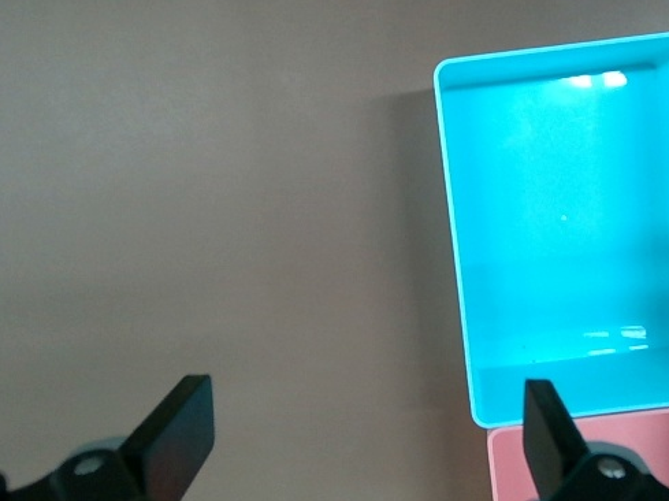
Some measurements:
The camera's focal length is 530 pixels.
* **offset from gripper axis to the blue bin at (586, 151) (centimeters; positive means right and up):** (19.4, 6.3)
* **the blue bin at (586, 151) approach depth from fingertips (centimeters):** 37.8
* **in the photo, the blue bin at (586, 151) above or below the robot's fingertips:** above
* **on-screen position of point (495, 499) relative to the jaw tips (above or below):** below
